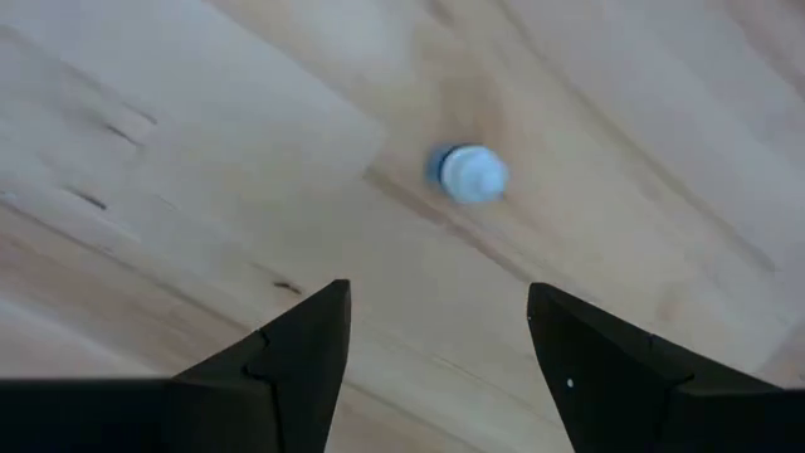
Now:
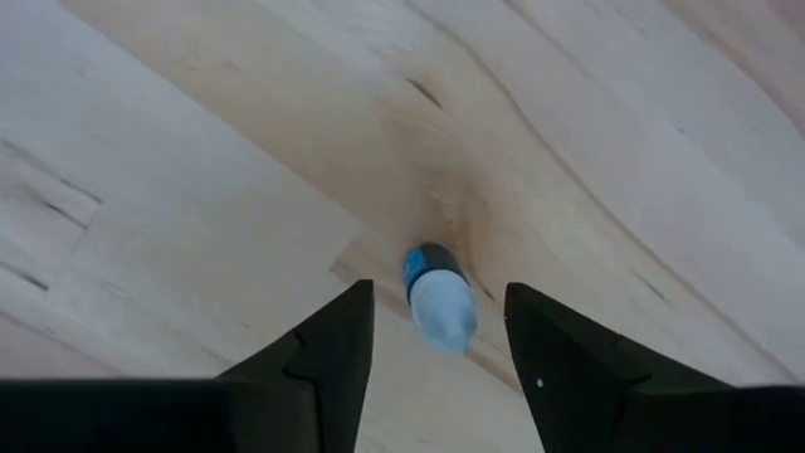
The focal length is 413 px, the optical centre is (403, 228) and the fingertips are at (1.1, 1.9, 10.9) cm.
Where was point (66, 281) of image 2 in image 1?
[123, 199]
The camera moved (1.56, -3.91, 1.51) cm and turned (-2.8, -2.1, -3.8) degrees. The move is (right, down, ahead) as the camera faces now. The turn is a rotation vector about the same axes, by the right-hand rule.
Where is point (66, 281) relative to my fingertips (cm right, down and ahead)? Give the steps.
Match in image 1: (123, 199)
Lens distortion: small
With the camera's turn undone = (123, 199) rotated by (2.8, 2.1, 3.8) degrees = (146, 162)
Shift in y = 162 − 281 = -119 px
Pixels from centre = 162 − 228 = -66 px
Depth = (focal length × move down − pixels from centre × move ahead) / shift = (413 × (-3.91) − (-66) × 1.51) / (-119) = (-1614.83 − (-99.66)) / (-119) = -1515.17 / (-119) = 12.7 cm
Right of the camera = (x − centre x) × depth / focal length = (66 − 403) × 12.7 / 413 = -10.4 cm
Down from the camera = (y − centre y) × depth / focal length = (281 − 228) × 12.7 / 413 = 1.6 cm
From the fingertips = (right, down, depth) − fingertips = (-10.4, 1.6, 12.7) − (1.1, 1.9, 10.9) = (-11.5, -0.3, 1.8) cm
Would closing now pinch that exact spot? no
